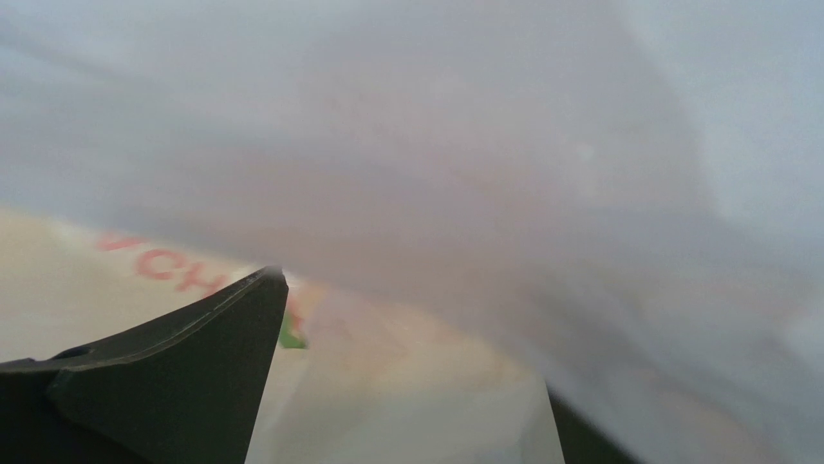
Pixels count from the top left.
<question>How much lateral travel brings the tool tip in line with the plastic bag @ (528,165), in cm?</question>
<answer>right: 10.3</answer>
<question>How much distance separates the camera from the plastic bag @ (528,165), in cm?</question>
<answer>35.3</answer>
